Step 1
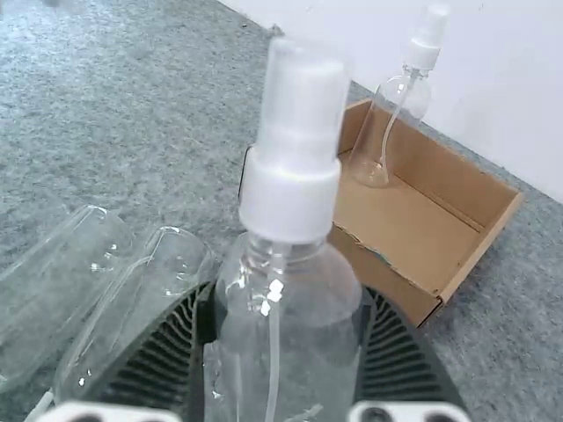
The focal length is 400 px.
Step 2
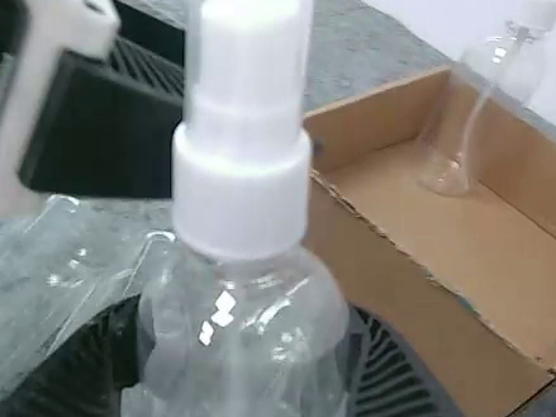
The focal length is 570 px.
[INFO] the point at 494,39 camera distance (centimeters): 31
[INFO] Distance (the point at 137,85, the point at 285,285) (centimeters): 5
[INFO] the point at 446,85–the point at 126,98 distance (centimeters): 28
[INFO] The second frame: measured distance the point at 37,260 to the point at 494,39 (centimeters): 25
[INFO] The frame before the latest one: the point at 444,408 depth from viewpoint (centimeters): 7
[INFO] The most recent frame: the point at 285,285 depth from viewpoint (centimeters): 11
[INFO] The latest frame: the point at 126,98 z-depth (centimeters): 9
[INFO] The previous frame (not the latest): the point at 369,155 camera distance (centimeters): 34
